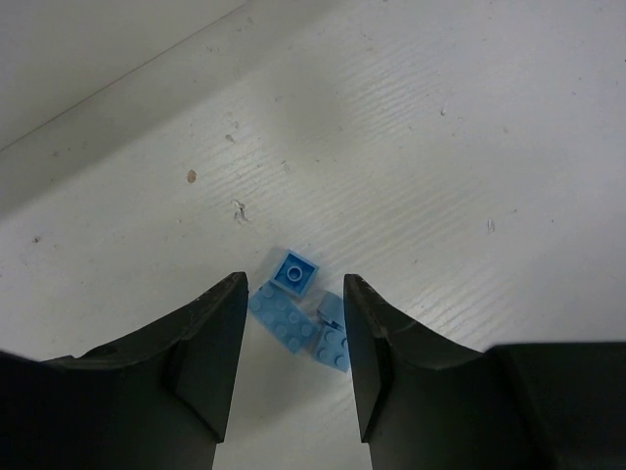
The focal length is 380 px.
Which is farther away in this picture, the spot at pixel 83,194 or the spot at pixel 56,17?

the spot at pixel 83,194

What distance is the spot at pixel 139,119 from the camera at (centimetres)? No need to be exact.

It's roughly 17 centimetres from the lens.

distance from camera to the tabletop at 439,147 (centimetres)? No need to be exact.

Looks like 19 centimetres.

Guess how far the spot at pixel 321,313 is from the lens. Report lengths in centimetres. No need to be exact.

It's about 17 centimetres away.

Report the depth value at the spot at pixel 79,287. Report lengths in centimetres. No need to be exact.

About 16 centimetres from the camera.

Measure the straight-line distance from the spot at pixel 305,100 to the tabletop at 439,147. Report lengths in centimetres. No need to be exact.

They're about 7 centimetres apart.

